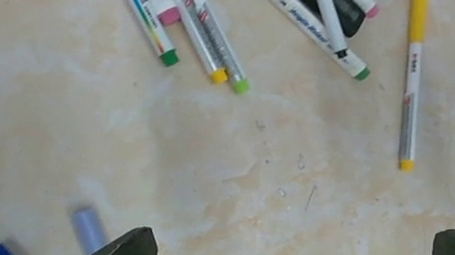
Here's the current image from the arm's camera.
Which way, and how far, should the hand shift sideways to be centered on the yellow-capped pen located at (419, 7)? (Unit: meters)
Right: 0.095 meters
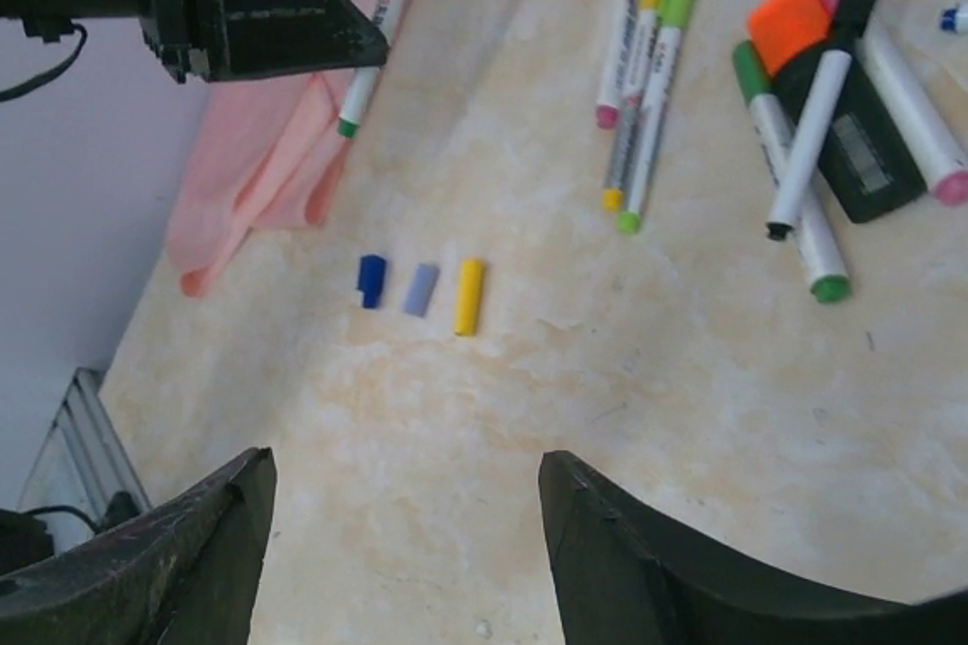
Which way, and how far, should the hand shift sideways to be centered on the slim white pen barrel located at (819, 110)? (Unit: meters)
Right: 0.150 meters
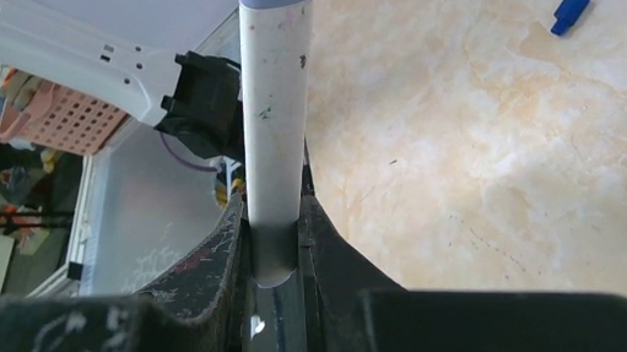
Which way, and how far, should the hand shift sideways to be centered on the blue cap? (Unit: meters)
Right: 0.209 meters
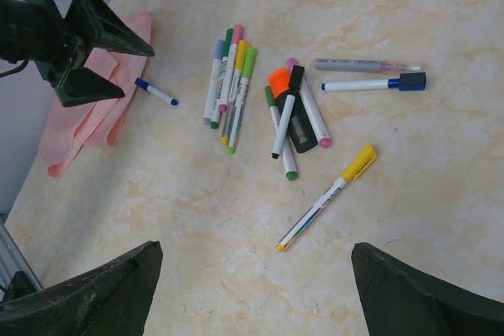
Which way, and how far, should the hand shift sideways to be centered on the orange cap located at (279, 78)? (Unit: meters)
Right: 0.021 meters
